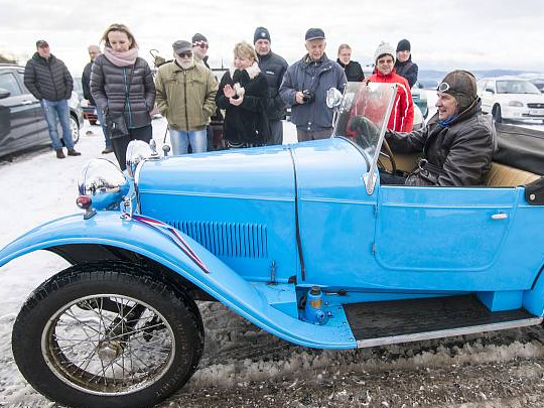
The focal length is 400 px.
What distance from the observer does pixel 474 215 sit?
224cm

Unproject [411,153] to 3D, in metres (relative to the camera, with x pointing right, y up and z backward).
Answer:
(1.13, 0.41, -3.15)

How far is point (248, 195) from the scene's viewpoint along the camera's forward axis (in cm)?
237

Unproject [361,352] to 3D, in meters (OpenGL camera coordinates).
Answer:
(0.60, -0.98, -2.66)

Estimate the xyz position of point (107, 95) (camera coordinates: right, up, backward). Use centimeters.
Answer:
(-194, 131, -501)

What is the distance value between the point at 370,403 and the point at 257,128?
138 inches

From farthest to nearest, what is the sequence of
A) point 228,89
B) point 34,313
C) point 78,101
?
1. point 78,101
2. point 228,89
3. point 34,313

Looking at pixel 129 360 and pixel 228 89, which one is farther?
pixel 228 89

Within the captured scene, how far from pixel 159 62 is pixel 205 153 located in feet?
19.2

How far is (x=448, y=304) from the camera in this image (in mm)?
2587

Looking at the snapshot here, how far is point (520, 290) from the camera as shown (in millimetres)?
2472

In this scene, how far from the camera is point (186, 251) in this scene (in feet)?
7.16

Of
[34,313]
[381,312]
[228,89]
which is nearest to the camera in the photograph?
[34,313]

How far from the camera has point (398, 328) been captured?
2354 mm

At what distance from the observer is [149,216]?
8.14 ft

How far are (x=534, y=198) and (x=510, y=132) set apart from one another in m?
1.34

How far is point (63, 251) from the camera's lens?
2572 mm

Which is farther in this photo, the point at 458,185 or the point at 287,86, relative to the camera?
the point at 287,86

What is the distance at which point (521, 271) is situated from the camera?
7.80ft

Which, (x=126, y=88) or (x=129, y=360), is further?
(x=126, y=88)

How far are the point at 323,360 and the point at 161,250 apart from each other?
4.17 ft

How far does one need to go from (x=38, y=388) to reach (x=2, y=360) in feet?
2.40

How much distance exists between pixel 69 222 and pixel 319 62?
3541 millimetres
